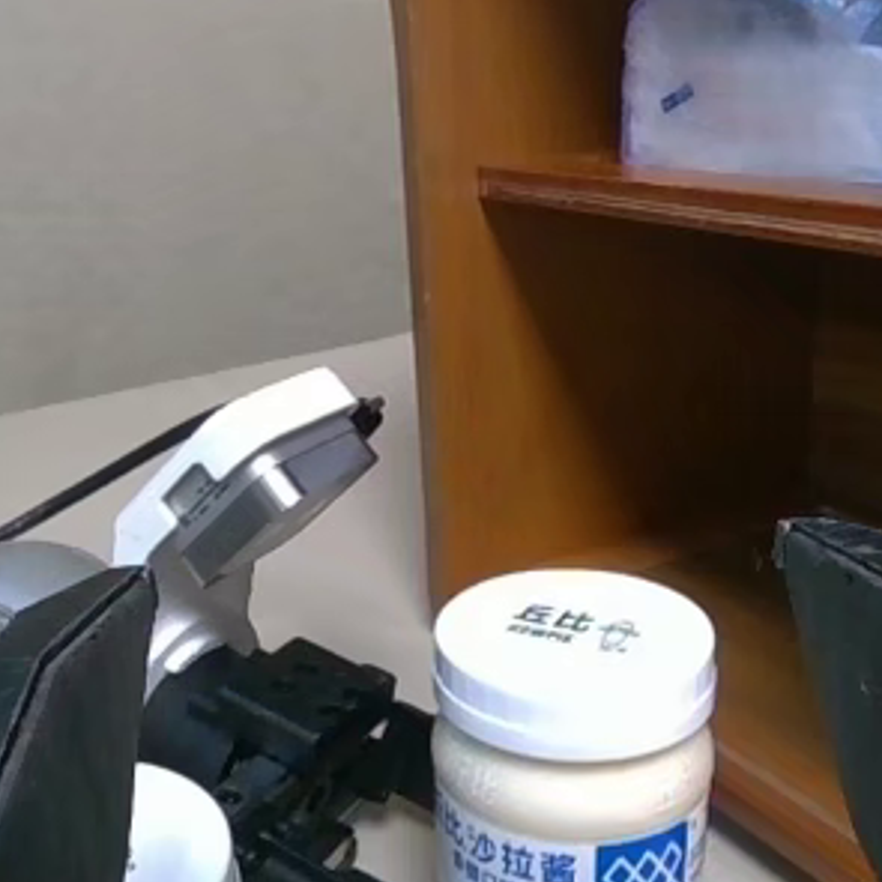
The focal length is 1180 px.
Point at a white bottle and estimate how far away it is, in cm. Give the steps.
Location: (569, 671)
Opposite edges: (438, 790), (707, 790)
Apparent span = 707 − 438 = 269 px
Physical span ≈ 5.1 cm
Distance from the camera = focal length × physical span ÷ apparent span = 1180 × 5.1 ÷ 269 = 22.4 cm
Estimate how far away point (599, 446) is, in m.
0.417
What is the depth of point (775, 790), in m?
0.286
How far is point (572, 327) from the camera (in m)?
0.397
